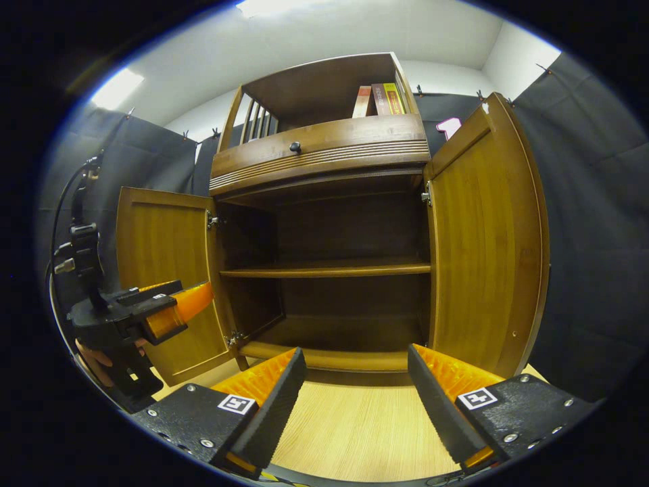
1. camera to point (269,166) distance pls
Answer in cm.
49.4
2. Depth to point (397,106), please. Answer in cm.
52.2
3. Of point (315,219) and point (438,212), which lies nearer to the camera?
point (438,212)
